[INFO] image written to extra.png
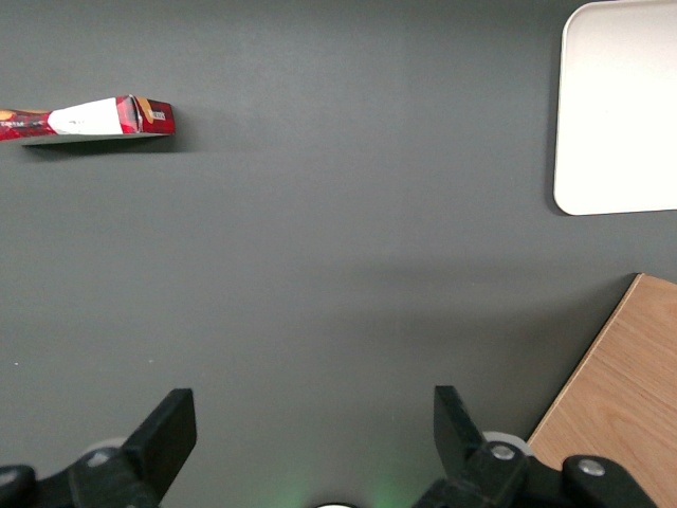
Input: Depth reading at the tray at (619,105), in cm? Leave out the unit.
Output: 53.9
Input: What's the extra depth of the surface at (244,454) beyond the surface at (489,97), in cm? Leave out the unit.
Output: 13.6
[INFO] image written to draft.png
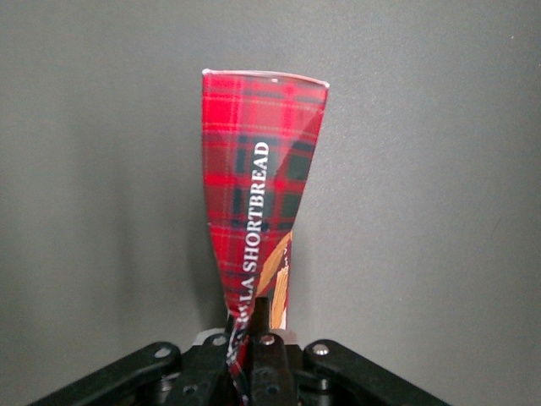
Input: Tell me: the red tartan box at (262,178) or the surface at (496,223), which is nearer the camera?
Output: red tartan box at (262,178)
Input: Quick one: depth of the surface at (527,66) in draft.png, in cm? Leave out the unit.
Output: 22.3
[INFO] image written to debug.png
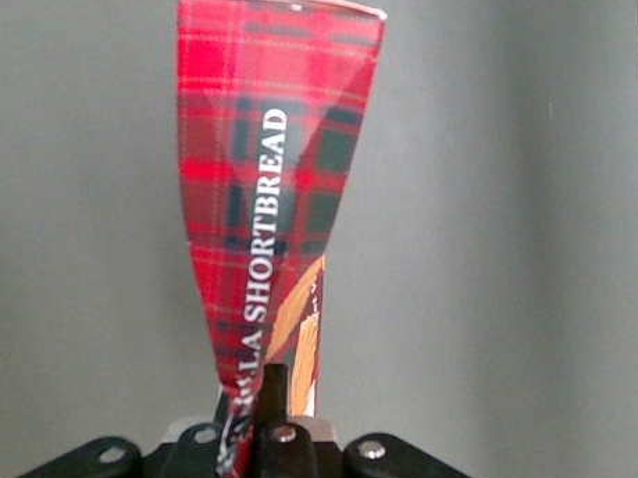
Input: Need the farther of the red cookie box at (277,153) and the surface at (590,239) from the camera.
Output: surface at (590,239)
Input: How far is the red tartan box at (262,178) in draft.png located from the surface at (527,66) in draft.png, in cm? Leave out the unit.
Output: 22.5
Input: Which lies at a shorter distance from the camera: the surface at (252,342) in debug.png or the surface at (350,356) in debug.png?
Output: surface at (252,342) in debug.png
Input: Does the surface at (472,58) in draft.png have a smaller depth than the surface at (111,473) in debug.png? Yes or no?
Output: No
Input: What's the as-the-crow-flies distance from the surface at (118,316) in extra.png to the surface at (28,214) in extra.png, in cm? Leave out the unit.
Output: 18.9
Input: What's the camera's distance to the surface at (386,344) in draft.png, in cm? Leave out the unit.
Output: 24.2
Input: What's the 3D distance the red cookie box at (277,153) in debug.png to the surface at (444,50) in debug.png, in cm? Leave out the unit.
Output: 44.8
